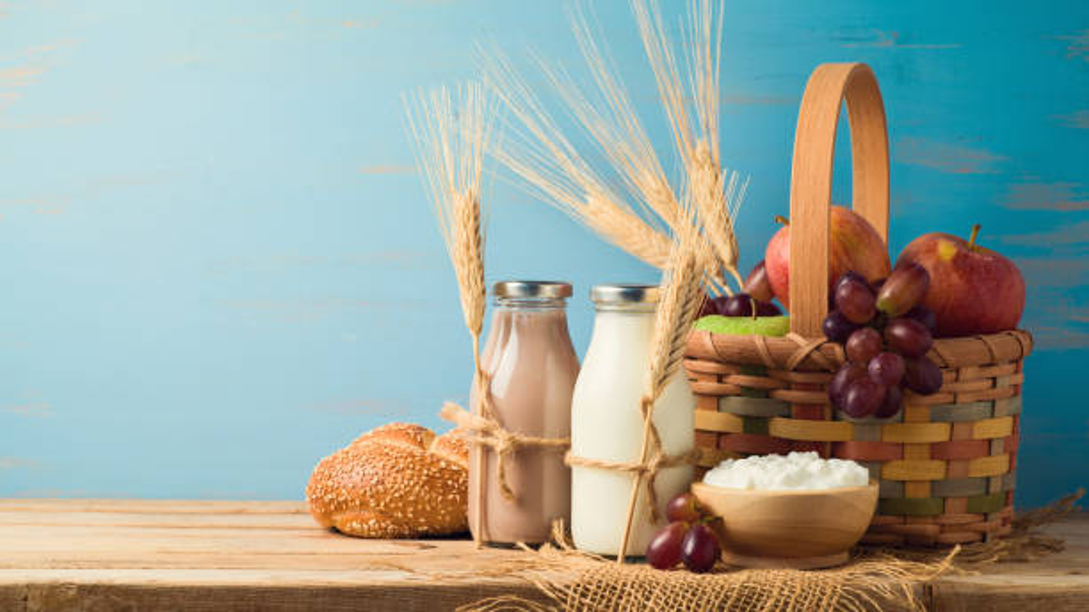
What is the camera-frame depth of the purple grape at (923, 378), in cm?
151.6
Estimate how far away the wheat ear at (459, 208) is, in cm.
155.6
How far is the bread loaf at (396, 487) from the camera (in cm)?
160.9
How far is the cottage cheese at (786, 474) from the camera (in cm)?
149.6
